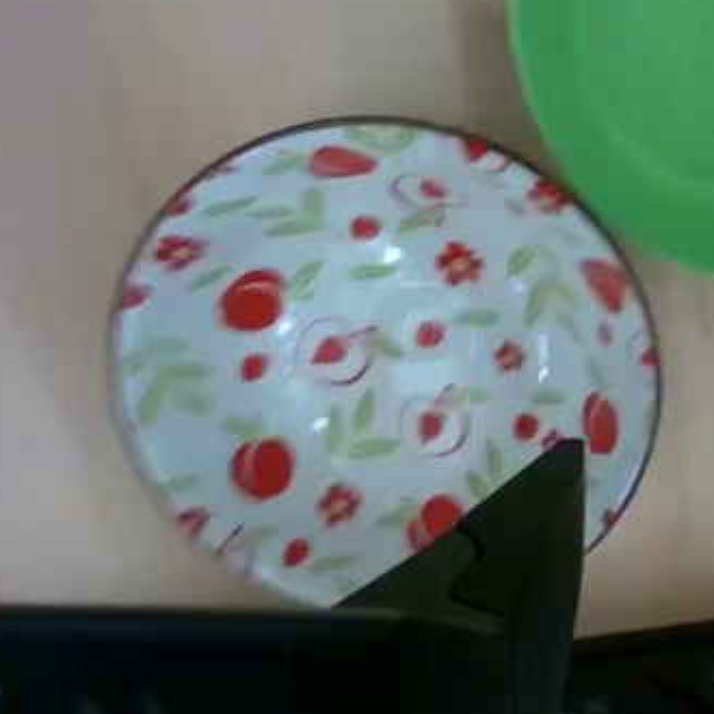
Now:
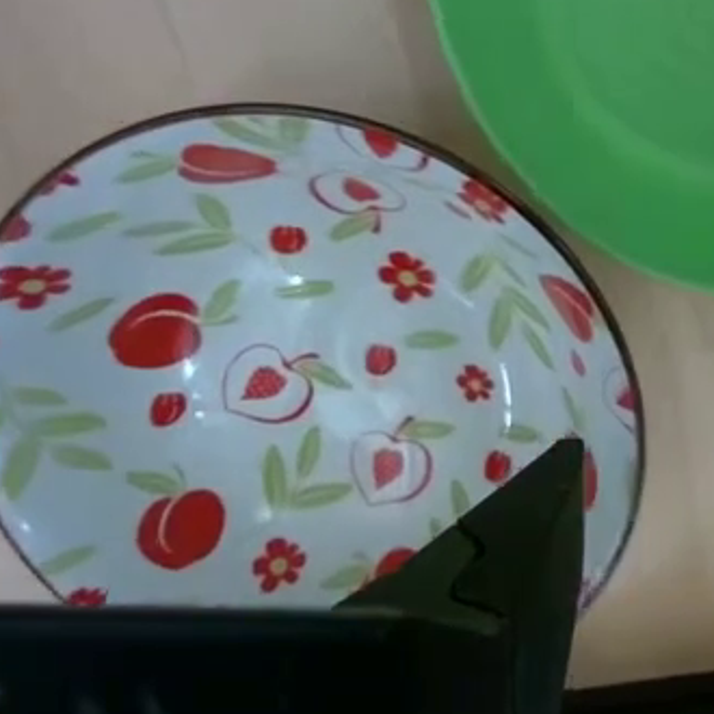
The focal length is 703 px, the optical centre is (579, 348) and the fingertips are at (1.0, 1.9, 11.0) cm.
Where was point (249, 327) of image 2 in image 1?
[324, 302]
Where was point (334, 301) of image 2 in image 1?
[395, 283]
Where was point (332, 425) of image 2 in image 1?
[385, 388]
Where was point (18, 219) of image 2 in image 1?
[185, 197]
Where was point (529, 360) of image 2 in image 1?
[559, 336]
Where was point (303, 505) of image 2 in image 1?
[360, 455]
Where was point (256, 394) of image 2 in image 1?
[323, 359]
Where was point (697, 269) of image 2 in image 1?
[707, 257]
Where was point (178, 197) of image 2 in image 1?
[295, 188]
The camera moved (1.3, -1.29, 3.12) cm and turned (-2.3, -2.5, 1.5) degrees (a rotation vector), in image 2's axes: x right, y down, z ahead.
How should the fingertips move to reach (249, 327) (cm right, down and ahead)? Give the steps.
Same point in image 1: (324, 302)
Lens distortion: small
Without the rotation = (324, 302) rotated by (2.3, 2.5, -1.5) degrees = (356, 281)
Disparity in x = 356 − 249 = 107 px
Pixels from centre = 356 − 579 = -223 px
Depth = (focal length × move right − pixels from centre × move ahead) / disparity = (703 × 1.3 − (-223) × 3.12) / 107 = (913.9 − (-695.76)) / 107 = 1609.66 / 107 = 15.0 cm
Right of the camera = (x − centre x) × depth / focal length = (249 − 579) × 15.0 / 703 = -7.0 cm
Down from the camera = (y − centre y) × depth / focal length = (327 − 348) × 15.0 / 703 = -0.4 cm
From the fingertips = (right, down, depth) − fingertips = (-7.0, -0.4, 15.0) − (1.0, 1.9, 11.0) = (-8.0, -2.3, 4.0) cm
Would the fingertips close on that exact spot? no
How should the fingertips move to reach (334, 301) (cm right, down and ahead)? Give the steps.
Same point in image 1: (395, 283)
Lens distortion: small
Without the rotation = (395, 283) rotated by (2.3, 2.5, -1.5) degrees = (425, 260)
Disparity in x = 425 − 334 = 91 px
Pixels from centre = 425 − 579 = -154 px
Depth = (focal length × move right − pixels from centre × move ahead) / disparity = (703 × 1.3 − (-154) × 3.12) / 91 = (913.9 − (-480.48)) / 91 = 1394.38 / 91 = 15.3 cm
Right of the camera = (x − centre x) × depth / focal length = (334 − 579) × 15.3 / 703 = -5.3 cm
Down from the camera = (y − centre y) × depth / focal length = (301 − 348) × 15.3 / 703 = -1.0 cm
From the fingertips = (right, down, depth) − fingertips = (-5.3, -1.0, 15.3) − (1.0, 1.9, 11.0) = (-6.3, -2.9, 4.3) cm
Would the fingertips close on that exact spot? no
